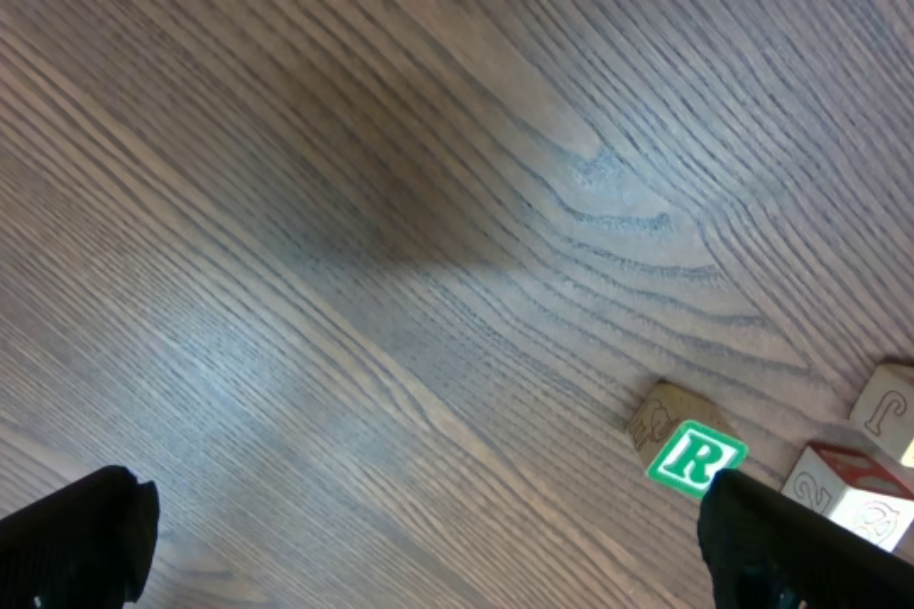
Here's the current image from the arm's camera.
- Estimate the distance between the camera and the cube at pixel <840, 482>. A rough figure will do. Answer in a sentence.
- The depth is 22 cm.
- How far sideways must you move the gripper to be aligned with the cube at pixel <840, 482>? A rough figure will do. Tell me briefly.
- 18 cm right, roughly.
